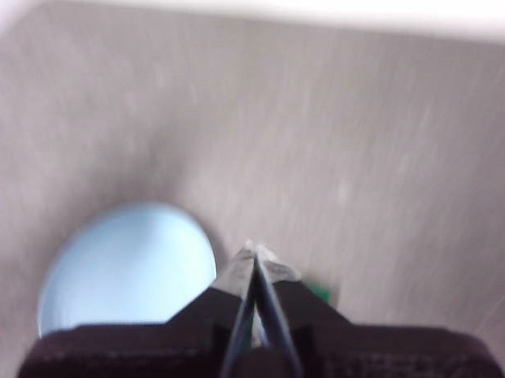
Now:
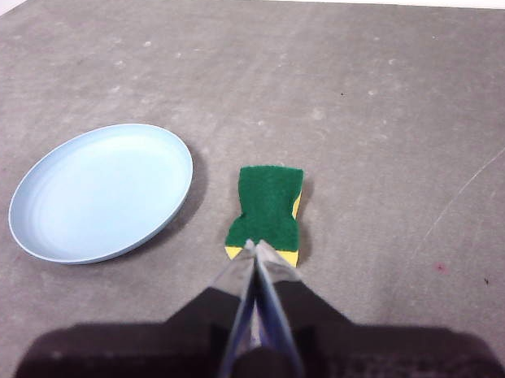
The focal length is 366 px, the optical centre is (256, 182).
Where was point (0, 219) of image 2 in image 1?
[31, 315]
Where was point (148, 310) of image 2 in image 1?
out of view
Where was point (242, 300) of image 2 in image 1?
on the gripper
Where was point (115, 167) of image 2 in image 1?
[139, 258]
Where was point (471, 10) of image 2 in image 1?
out of view
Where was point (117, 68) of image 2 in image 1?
[132, 116]
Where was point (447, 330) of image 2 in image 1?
on the gripper
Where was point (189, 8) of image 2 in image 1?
[203, 28]
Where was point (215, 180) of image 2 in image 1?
hidden
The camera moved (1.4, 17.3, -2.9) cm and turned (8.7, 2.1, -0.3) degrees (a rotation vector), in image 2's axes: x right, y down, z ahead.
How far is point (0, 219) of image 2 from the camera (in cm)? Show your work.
Match in image 1: (31, 315)
Lens distortion: small
Corrected for the turn = (31, 315) rotated by (-8.7, -2.1, 0.3) degrees = (-6, 385)
Shift in y = 385 - 219 = 166 px
Pixels from centre = 385 - 182 = 203 px
Depth = (focal length * move down - pixels from centre * move ahead) / shift = (366 * 17.3 - 203 * (-2.9)) / 166 = (6331.8 - (-588.7)) / 166 = 6920.5 / 166 = 41.7 cm
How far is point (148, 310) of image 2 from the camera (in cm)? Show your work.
Match in image 1: out of view, so can't triangulate
Depth by eye: about 32.9 cm
